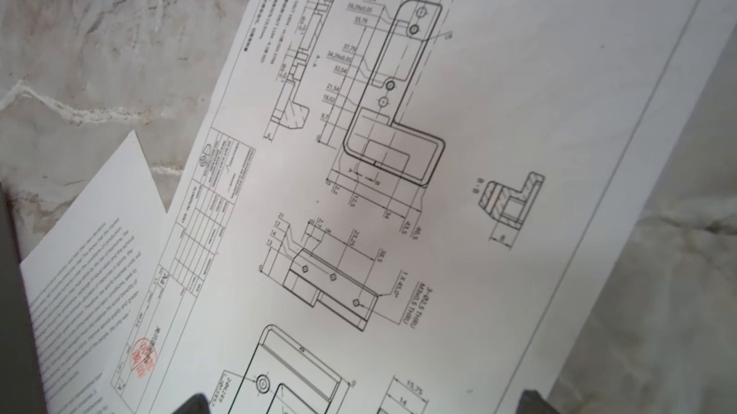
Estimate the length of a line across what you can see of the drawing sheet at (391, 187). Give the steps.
Actual size ~ 20.7 cm
Opposite edges: (212, 98), (598, 291)
Size in the image = sqrt((598 - 212)**2 + (291 - 98)**2) = 432 px
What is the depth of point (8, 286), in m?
0.243
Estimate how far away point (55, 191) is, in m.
0.240
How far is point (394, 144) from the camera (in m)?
0.137
